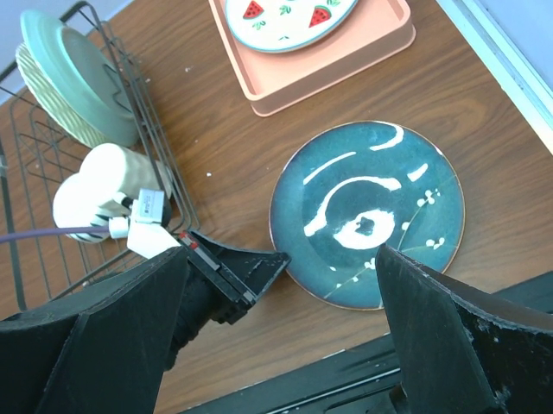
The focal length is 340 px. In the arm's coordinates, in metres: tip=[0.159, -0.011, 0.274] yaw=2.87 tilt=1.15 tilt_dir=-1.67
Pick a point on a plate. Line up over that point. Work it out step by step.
Plate: at (271, 26)
Where the gripper would land: (365, 279)
Offset right in the picture ≈ -0.104 m
Offset up in the picture ≈ 0.349 m
Picture right, in the arm's axes = (cos(yaw), sin(yaw)) = (cos(2.87), sin(2.87)) = (-0.963, 0.268)
Picture up, in the arm's axes = (-sin(yaw), cos(yaw)) = (-0.268, -0.963)
Move = offset right × picture right + offset up × picture up = -0.104 × (-0.963, 0.268) + 0.349 × (-0.268, -0.963) = (0.007, -0.364) m
Goal = tip + move = (0.159, -0.011) + (0.007, -0.364) = (0.166, -0.375) m
Length of the move = √(0.007² + (-0.364)²) = 0.364 m
Lined up before moving (within 0.02 m)? 0.364 ≥ 0.02, so no
